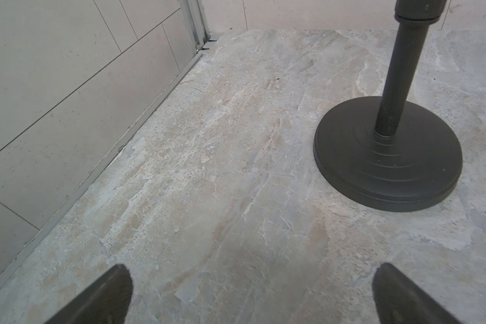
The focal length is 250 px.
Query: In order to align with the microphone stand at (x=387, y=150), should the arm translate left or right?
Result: Right
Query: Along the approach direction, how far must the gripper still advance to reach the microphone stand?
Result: 10.5 cm
